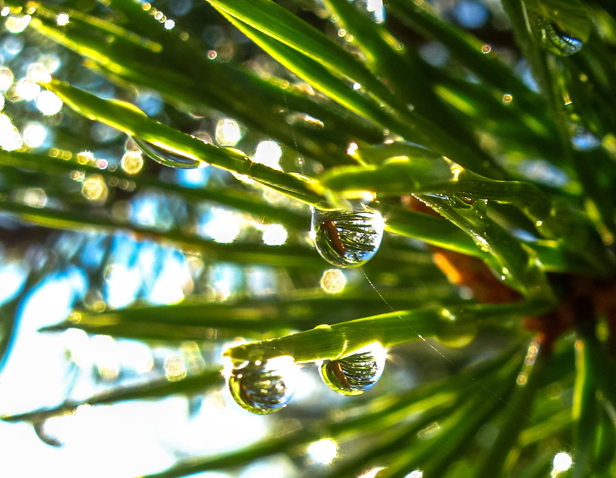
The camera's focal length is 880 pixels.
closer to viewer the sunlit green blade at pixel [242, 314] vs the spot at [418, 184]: the spot at [418, 184]
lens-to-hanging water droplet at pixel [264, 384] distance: 38 mm
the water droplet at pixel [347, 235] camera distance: 39 mm
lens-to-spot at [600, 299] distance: 48 mm
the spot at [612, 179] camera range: 52 mm
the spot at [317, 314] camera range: 58 mm
